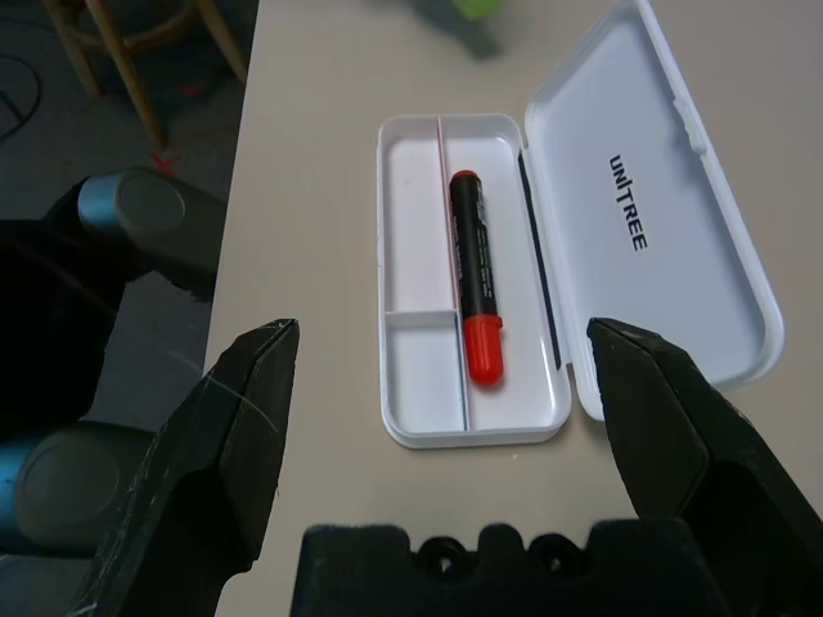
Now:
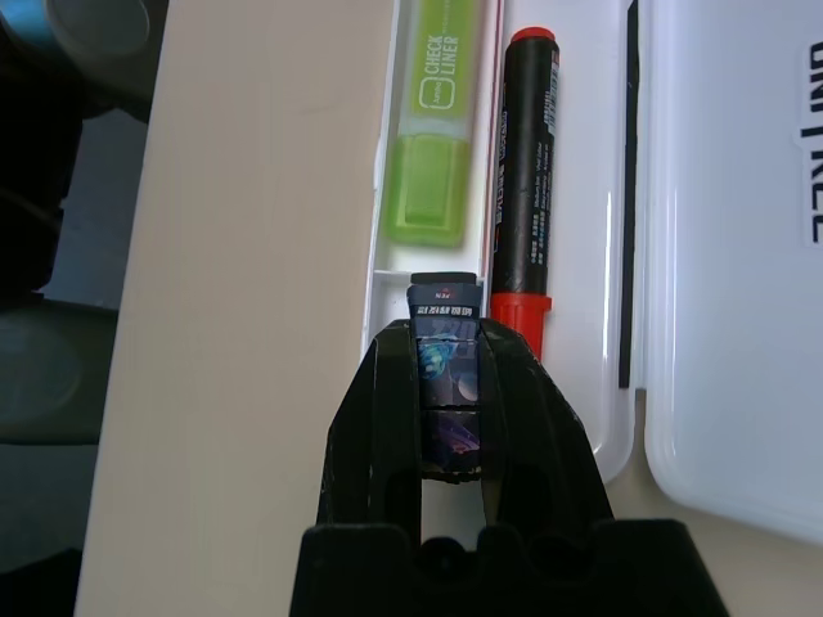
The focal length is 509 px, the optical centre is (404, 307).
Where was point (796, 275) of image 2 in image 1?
[630, 267]
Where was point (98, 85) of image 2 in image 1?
[144, 251]
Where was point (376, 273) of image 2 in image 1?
[386, 314]
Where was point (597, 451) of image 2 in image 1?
[551, 412]
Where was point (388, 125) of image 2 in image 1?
[382, 232]
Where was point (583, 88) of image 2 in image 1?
[498, 200]
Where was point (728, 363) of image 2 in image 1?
hidden
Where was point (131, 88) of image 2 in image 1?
[168, 252]
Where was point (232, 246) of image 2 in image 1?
[284, 315]
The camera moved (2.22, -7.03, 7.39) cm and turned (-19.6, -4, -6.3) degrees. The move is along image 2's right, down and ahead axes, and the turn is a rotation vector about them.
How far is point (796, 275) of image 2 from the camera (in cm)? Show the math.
In image 1: (630, 267)
Lens distortion: small
Corrected for the turn = (630, 267) rotated by (19.6, 4, 6.3) degrees = (709, 106)
Parallax in y = 106 − 275 = -169 px
Pixels from centre = 106 − 307 = -201 px
Depth = (focal length × move down − pixels from centre × move ahead) / parallax = (509 × (-7.03) − (-201) × 7.39) / (-169) = (-3578.27 − (-1485.39)) / (-169) = -2092.88 / (-169) = 12.4 cm
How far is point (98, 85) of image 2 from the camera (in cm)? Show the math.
In image 1: (144, 251)
Lens distortion: small
Corrected for the turn = (144, 251) rotated by (19.6, 4, 6.3) degrees = (180, 36)
Parallax in x = 180 − 98 = 82 px
Pixels from centre = 180 − 404 = -224 px
Depth = (focal length × move right − pixels from centre × move ahead) / parallax = (509 × 2.22 − (-224) × 7.39) / 82 = (1129.98 − (-1655.36)) / 82 = 2785.34 / 82 = 34.0 cm
